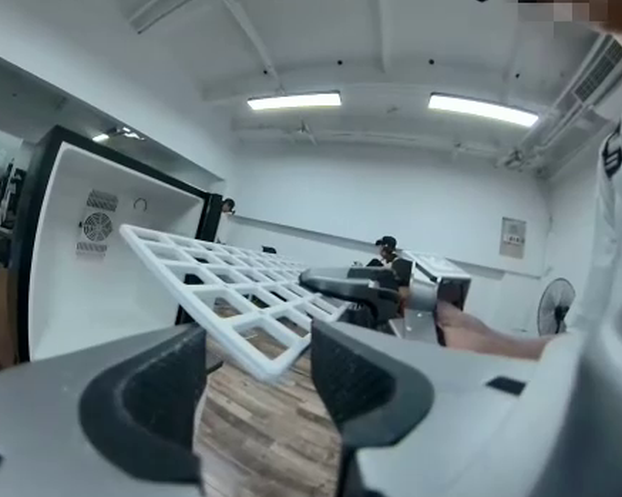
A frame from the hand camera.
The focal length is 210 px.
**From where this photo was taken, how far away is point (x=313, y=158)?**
341 cm.

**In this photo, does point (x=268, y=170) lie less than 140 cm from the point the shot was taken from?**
no

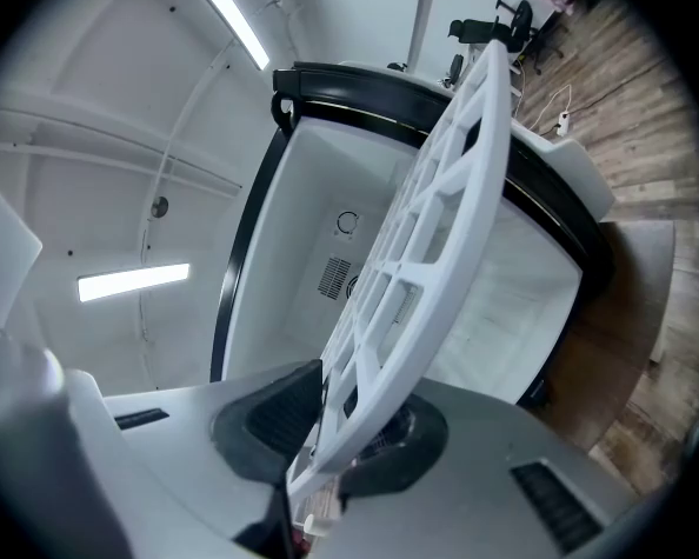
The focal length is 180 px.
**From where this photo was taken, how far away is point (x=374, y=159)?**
17 cm.

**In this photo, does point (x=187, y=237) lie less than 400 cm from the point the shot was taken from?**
yes

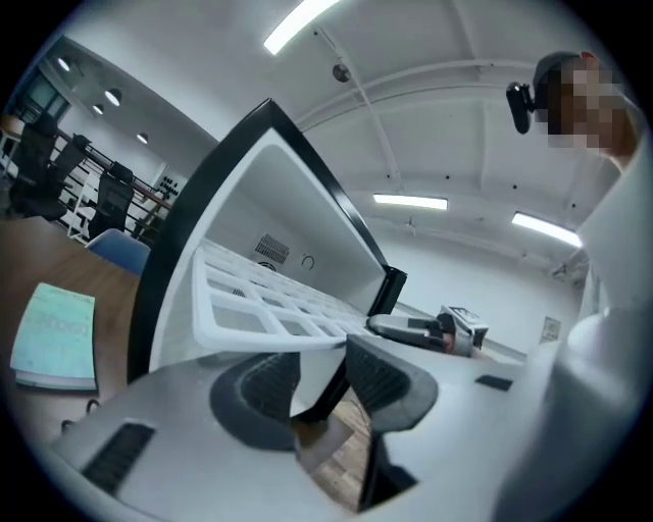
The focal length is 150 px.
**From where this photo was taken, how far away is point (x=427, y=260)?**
281 cm.

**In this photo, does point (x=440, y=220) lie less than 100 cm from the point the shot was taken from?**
no

